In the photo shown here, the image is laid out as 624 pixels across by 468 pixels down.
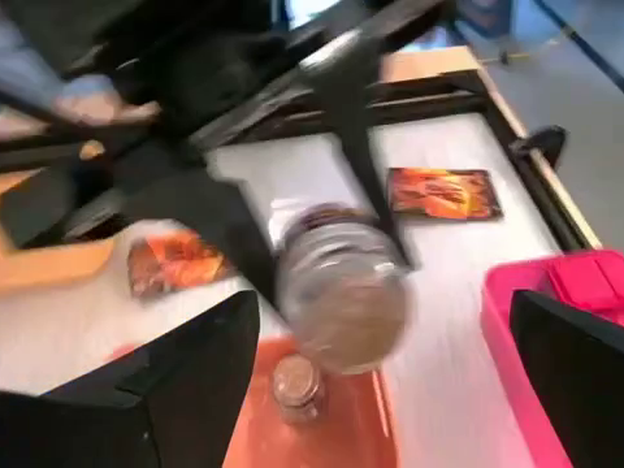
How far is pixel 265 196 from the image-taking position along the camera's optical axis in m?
0.527

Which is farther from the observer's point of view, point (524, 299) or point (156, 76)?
point (156, 76)

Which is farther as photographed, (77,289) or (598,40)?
(598,40)

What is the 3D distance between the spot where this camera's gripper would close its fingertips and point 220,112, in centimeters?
9.2

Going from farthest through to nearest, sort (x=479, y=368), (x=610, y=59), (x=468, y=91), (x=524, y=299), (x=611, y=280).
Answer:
(x=610, y=59), (x=468, y=91), (x=479, y=368), (x=611, y=280), (x=524, y=299)

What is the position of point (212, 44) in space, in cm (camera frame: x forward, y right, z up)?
(14.1, -3.2, 6.2)

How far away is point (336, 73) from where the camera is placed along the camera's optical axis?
0.467 feet

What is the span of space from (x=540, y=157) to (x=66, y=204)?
0.510 metres

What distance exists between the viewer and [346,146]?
0.150 meters

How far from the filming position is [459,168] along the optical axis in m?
0.521

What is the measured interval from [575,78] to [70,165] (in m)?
2.563

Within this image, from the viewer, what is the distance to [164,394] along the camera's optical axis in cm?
6.5

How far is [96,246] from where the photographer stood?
0.456 m

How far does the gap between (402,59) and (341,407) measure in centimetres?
56.2

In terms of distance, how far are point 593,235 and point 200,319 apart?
0.458m

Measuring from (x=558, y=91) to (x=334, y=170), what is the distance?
6.701 feet

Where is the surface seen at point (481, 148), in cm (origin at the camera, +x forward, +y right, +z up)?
(53.9, 22.4, 11.2)

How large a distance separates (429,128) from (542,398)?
535mm

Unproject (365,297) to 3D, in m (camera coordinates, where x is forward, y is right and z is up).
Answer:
(0.127, 0.017, -0.019)

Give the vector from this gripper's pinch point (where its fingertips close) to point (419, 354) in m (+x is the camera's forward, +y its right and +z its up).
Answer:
(0.271, 0.078, -0.091)

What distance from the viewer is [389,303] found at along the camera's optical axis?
0.426ft

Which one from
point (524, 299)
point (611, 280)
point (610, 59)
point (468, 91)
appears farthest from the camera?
point (610, 59)

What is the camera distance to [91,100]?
0.709 m

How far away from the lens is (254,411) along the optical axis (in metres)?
0.362

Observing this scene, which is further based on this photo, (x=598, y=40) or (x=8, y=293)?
(x=598, y=40)

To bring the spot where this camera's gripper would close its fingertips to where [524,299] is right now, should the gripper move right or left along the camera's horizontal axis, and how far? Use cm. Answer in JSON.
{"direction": "right", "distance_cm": 3.0}

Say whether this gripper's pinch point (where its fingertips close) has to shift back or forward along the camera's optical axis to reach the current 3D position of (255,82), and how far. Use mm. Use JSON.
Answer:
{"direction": "forward", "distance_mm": 43}
